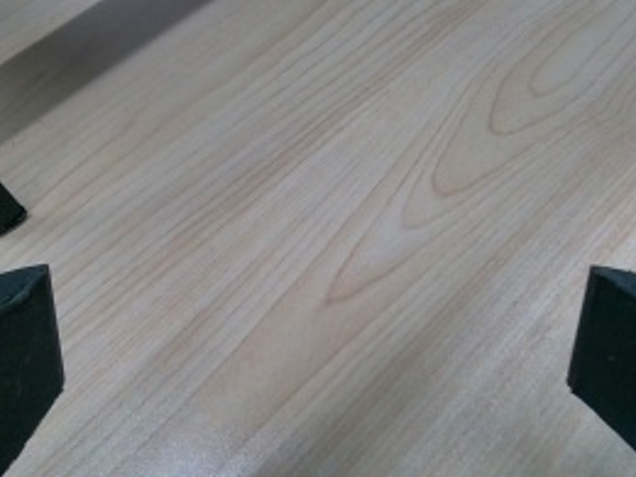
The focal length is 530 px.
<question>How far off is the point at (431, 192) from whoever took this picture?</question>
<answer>25.5 centimetres</answer>
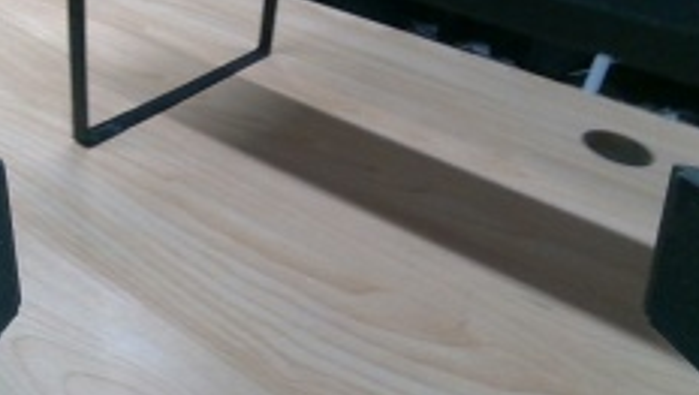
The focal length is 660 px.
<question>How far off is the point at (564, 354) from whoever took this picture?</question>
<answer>32.4 centimetres</answer>
